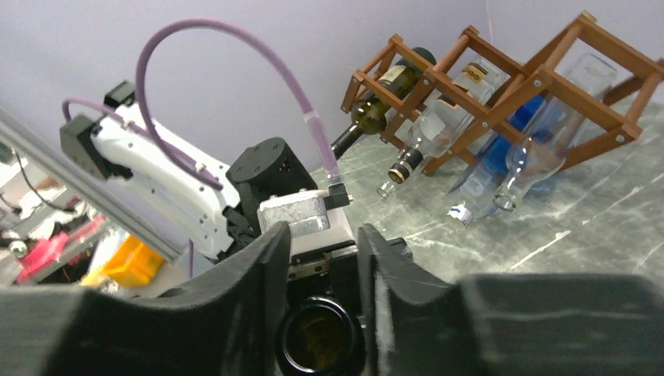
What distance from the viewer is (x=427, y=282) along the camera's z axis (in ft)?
0.26

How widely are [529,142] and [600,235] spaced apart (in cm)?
17.6

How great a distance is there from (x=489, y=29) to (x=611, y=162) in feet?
1.67

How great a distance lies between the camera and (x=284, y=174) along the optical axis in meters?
0.29

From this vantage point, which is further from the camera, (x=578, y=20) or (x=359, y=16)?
(x=359, y=16)

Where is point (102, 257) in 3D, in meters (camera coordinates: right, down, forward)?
(-0.725, 0.218, 1.037)

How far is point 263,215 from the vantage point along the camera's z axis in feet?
0.70

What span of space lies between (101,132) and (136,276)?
66.5cm

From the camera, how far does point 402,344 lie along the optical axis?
0.205 ft

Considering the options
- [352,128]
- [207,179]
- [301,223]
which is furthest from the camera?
[352,128]

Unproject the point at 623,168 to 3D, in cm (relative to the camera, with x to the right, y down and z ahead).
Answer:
(42.7, -2.8, 50.3)

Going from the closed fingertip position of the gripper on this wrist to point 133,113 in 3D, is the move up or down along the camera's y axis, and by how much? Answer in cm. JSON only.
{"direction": "up", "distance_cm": 10.3}

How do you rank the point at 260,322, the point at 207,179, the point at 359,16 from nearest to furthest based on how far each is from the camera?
the point at 260,322, the point at 207,179, the point at 359,16

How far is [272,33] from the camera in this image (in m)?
0.72

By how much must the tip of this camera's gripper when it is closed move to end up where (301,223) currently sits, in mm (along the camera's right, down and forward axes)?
(-17, 4, 61)

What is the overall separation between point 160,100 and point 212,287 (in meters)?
0.76

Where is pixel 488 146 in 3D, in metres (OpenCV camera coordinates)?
(0.236, -0.063, 0.532)

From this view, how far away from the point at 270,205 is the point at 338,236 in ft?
0.20

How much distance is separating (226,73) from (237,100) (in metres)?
0.06

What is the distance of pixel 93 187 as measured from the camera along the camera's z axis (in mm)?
733

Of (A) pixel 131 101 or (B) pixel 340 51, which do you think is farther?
(B) pixel 340 51

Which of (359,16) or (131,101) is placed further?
(359,16)

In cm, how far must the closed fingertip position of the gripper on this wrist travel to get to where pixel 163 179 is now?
31.1

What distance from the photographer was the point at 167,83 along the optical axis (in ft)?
2.32

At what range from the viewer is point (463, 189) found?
490 mm

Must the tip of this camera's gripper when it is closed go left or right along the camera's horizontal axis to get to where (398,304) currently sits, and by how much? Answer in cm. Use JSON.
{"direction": "right", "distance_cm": 1.7}

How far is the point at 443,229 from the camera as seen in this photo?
1.887ft
